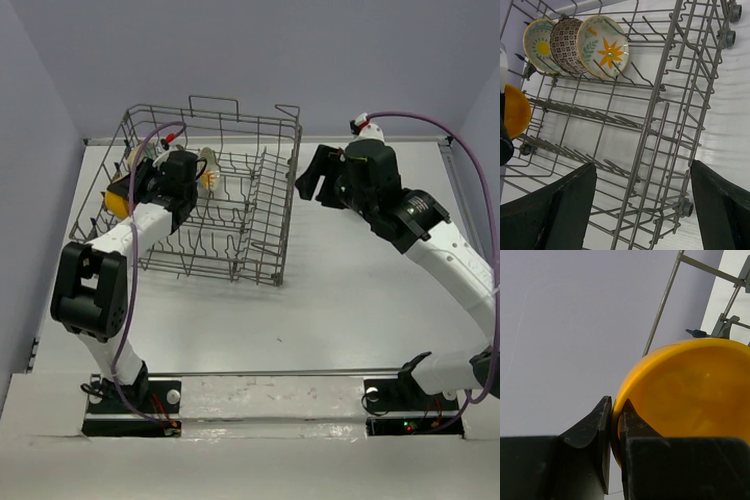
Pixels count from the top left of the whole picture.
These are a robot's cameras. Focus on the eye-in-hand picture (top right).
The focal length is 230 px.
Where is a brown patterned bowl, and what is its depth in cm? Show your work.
Location: (568, 37)
Endpoints: (565, 18), (569, 72)
Apparent span = √((569 − 565)² + (72 − 18)²) = 54 px
Real span ≈ 10.8 cm
Distance = focal length × real span ÷ apparent span = 230 × 10.8 ÷ 54 = 46.0 cm
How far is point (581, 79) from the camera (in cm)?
56.1
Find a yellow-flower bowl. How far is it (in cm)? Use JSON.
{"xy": [540, 46], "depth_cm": 55.0}
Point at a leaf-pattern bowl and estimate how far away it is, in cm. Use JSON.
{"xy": [604, 52], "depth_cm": 50.2}
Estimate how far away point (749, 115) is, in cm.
41.1
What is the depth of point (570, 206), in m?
0.102
